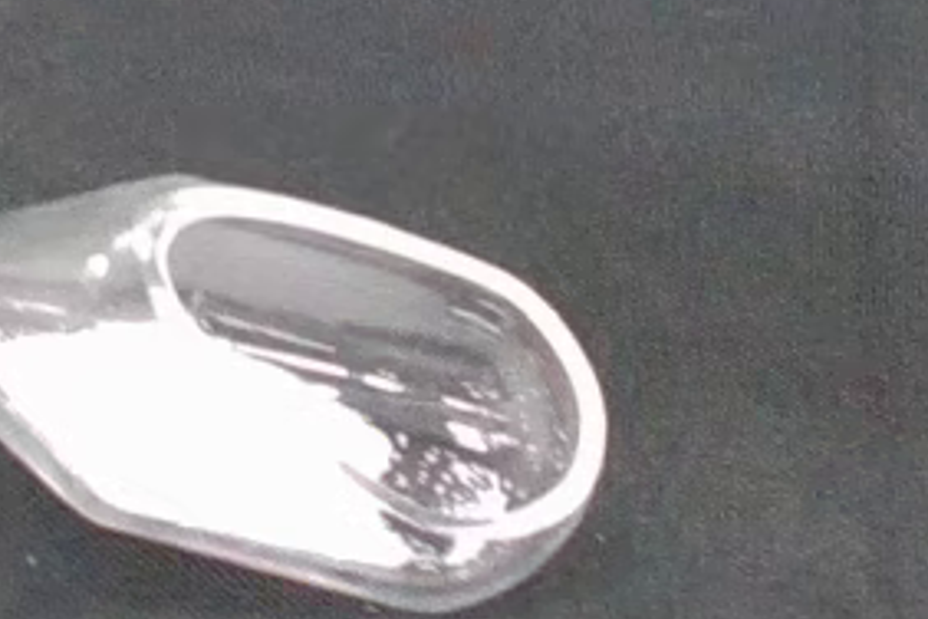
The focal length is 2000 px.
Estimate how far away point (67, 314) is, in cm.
19.4
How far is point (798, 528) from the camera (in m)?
0.209
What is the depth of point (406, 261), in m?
0.196
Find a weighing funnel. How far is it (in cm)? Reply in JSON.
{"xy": [255, 416], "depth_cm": 19.4}
